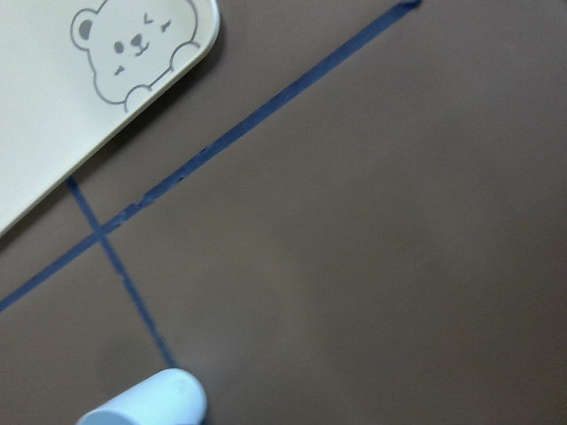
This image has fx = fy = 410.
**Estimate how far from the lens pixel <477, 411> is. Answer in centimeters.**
29.7 centimeters

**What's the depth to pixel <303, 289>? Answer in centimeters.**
32.5 centimeters

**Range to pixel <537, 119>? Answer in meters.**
0.268 meters

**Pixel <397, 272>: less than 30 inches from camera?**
Yes

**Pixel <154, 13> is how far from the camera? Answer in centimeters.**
33.3 centimeters

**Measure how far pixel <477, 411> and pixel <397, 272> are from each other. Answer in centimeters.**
11.6 centimeters

